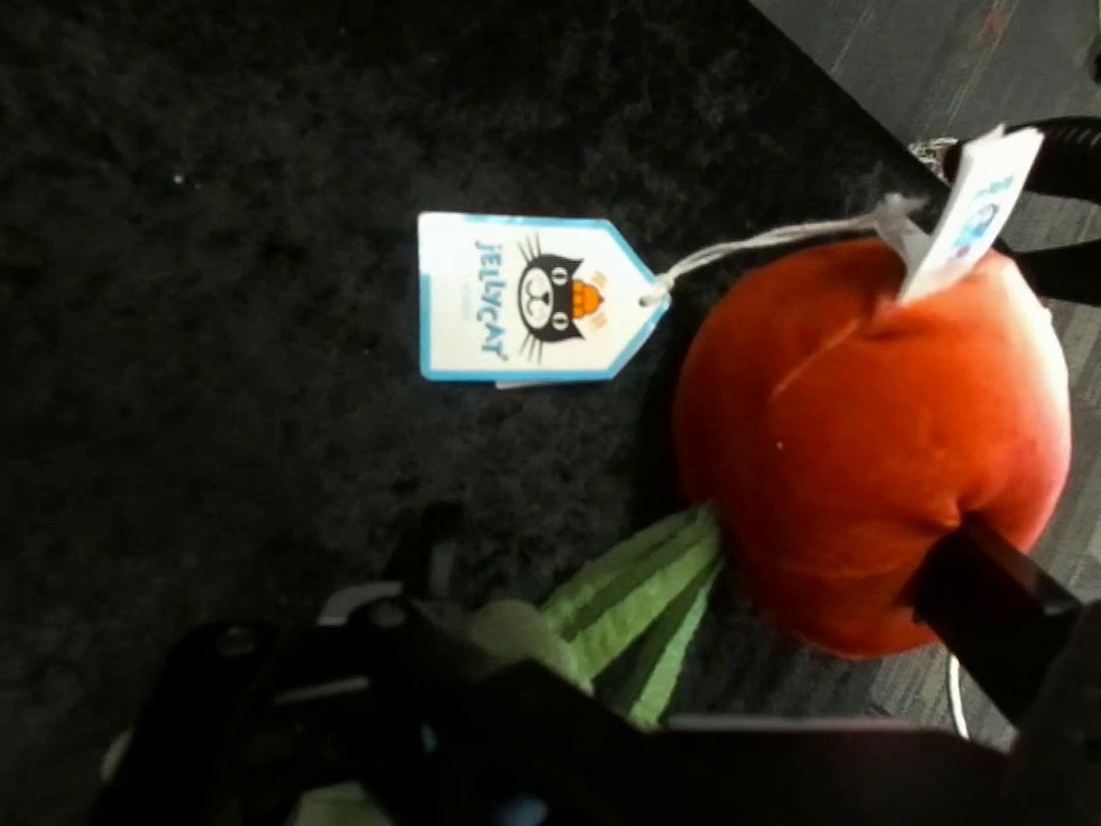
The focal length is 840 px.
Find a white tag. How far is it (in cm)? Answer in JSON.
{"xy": [521, 299], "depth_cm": 17.6}
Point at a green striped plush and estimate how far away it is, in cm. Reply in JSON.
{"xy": [641, 584], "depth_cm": 17.9}
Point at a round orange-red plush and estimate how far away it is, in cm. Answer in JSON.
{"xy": [865, 425], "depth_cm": 14.9}
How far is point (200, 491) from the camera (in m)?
0.153
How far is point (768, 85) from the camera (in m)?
0.200
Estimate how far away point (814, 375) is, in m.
0.153
